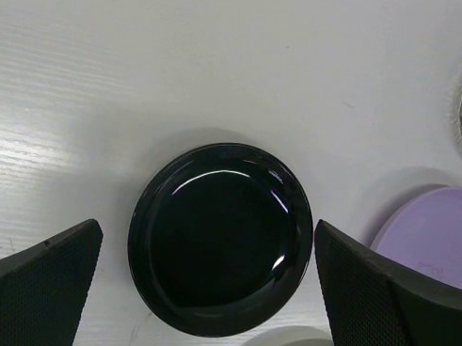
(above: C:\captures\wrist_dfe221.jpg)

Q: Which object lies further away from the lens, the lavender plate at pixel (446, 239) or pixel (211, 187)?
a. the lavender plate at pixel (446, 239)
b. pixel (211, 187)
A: a. the lavender plate at pixel (446, 239)
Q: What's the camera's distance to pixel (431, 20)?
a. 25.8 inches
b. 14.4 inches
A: b. 14.4 inches
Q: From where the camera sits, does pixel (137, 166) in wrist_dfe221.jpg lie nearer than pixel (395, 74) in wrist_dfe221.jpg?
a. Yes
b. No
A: a. Yes
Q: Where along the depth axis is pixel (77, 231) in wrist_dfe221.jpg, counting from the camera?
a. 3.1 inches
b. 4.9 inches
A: b. 4.9 inches
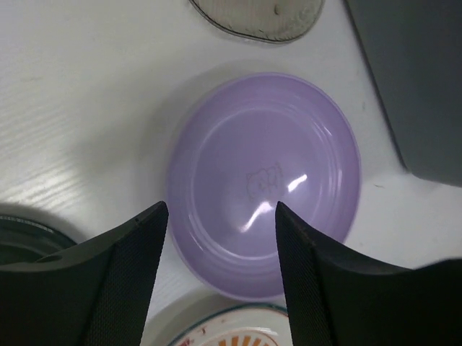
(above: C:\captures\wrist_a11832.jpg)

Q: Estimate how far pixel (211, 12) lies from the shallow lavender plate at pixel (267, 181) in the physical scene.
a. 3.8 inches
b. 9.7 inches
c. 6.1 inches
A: c. 6.1 inches
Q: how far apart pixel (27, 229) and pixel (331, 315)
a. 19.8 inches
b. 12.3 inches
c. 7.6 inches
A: c. 7.6 inches
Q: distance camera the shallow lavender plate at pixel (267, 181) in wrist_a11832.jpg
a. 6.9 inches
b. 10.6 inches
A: b. 10.6 inches
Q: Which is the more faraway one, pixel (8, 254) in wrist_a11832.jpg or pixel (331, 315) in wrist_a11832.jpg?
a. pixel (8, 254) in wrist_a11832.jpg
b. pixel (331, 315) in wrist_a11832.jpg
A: a. pixel (8, 254) in wrist_a11832.jpg
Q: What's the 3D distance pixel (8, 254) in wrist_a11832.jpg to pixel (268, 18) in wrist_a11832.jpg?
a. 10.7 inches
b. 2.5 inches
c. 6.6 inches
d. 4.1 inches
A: a. 10.7 inches
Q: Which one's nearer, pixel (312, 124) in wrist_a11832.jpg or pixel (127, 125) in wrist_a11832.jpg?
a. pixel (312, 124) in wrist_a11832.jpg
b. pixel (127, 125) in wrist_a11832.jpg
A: b. pixel (127, 125) in wrist_a11832.jpg
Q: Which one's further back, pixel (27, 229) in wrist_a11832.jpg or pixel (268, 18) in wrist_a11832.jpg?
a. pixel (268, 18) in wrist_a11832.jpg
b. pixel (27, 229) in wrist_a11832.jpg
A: a. pixel (268, 18) in wrist_a11832.jpg
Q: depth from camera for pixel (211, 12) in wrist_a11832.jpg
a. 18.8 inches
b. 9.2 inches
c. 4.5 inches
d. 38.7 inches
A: b. 9.2 inches
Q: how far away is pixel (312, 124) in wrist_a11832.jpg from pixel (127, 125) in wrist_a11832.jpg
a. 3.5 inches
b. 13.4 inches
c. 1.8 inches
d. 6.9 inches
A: d. 6.9 inches
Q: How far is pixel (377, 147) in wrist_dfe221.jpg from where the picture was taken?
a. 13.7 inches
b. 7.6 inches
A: a. 13.7 inches
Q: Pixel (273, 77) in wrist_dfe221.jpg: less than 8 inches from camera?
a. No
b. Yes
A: a. No
